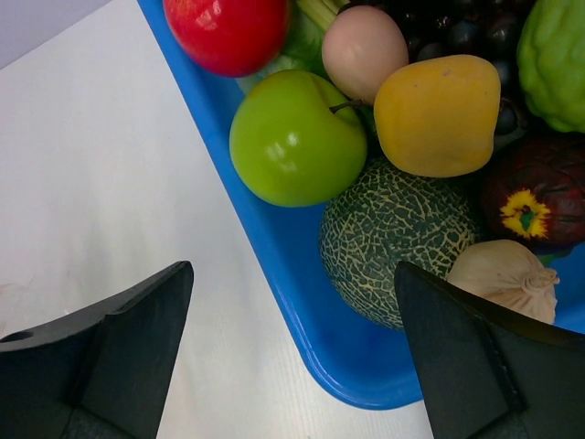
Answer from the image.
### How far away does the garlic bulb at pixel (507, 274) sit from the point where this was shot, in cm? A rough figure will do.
16 centimetres.

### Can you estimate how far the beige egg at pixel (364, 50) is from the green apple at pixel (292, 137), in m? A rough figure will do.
0.06 metres.

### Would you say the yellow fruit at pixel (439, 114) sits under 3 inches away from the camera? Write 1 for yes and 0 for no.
0

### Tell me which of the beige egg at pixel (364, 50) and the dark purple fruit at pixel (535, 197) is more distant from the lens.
The beige egg.

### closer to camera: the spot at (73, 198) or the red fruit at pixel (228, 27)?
The red fruit at pixel (228, 27).

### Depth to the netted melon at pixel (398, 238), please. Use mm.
194 millimetres.

